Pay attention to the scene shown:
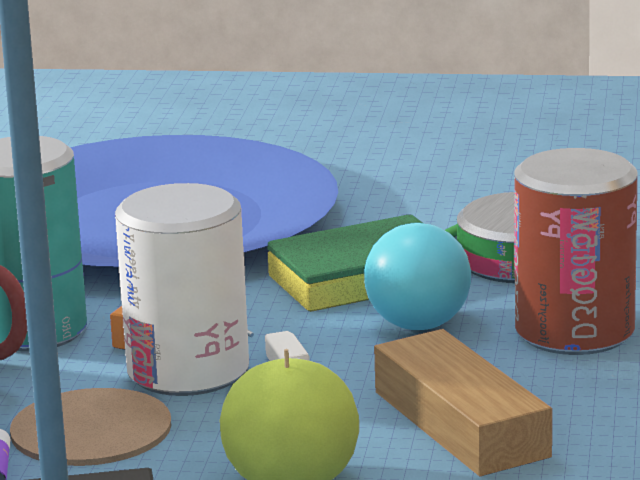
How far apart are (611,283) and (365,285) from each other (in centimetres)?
15.5

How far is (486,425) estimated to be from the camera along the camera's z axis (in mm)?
1257

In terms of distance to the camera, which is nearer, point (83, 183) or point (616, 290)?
point (616, 290)

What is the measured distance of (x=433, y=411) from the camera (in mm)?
1302

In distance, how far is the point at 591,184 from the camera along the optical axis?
136.9cm

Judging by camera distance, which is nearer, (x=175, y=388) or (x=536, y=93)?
(x=175, y=388)

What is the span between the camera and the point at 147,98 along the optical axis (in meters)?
1.902

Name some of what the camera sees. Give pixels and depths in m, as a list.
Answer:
- coaster (99, 426): 1.332 m
- can (575, 250): 1.379 m

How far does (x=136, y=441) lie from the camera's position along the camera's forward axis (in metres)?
1.313

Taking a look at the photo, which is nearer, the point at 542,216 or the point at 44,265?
the point at 44,265

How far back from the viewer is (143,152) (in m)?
1.733

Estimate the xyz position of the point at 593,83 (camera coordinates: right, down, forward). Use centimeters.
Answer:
(22.4, -12.8, 189.7)

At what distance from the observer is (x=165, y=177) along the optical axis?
67.31 inches

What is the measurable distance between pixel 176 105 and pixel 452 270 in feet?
1.703

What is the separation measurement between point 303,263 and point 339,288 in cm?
2.9

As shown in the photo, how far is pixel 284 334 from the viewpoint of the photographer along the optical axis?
1.418 meters

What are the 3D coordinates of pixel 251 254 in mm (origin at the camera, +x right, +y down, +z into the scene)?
(-47, 10, 1578)

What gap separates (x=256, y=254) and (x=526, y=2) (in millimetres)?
2395
